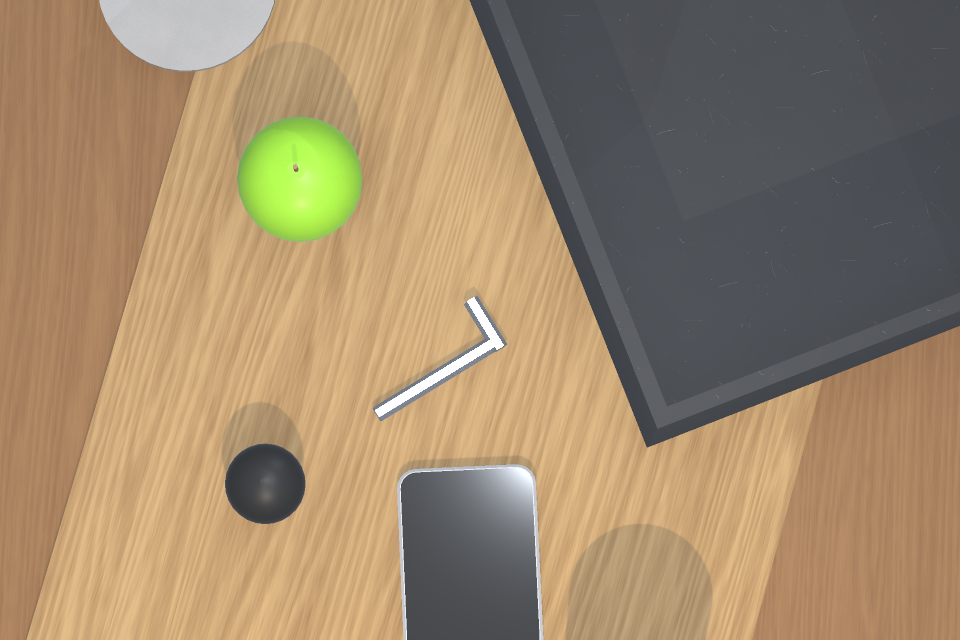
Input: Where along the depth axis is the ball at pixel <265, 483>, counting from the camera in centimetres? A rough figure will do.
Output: 171 cm.
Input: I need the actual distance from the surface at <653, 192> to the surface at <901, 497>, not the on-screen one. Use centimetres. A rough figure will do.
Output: 21 cm.
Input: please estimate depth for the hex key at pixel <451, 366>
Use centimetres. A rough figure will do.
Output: 175 cm.
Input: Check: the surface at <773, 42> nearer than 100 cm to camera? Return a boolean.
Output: False
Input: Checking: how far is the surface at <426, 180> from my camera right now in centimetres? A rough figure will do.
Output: 177 cm.
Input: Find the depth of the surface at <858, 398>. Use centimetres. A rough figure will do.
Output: 176 cm.
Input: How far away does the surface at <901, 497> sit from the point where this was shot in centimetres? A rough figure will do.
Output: 175 cm.
